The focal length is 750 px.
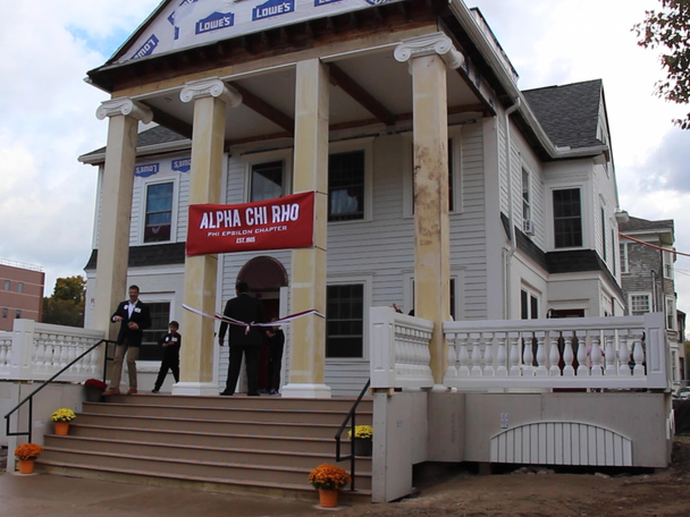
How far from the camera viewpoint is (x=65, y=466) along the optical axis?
10128 mm

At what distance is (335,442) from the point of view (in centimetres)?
907

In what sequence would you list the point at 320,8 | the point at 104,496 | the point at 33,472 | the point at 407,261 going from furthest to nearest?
the point at 407,261, the point at 320,8, the point at 33,472, the point at 104,496

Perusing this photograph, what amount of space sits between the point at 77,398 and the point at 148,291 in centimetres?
648

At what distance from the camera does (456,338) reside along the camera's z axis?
10.5 metres

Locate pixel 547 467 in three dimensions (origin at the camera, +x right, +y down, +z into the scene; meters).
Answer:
(2.61, 2.70, 9.79)

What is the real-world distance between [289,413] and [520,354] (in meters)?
3.18

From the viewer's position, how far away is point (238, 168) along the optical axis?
57.5 ft

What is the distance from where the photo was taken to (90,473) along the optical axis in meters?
9.91

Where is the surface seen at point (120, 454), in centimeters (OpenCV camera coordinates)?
(-303, 265, 1007)

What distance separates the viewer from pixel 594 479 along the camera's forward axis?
9.16m

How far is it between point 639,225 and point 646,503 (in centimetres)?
4098

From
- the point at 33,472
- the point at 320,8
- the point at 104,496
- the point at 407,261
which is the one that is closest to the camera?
the point at 104,496

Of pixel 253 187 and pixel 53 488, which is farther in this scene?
pixel 253 187

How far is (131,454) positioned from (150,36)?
802 cm

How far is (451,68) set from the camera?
12104 millimetres

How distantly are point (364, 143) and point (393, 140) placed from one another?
0.64m

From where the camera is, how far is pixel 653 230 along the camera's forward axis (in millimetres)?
42745

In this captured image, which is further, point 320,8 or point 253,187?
point 253,187

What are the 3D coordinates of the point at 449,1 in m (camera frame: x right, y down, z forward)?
(1.59, -3.91, 11.51)

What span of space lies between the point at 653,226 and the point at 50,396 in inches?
1593

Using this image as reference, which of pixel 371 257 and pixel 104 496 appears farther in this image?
pixel 371 257

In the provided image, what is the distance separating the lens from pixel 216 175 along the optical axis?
13.1 meters
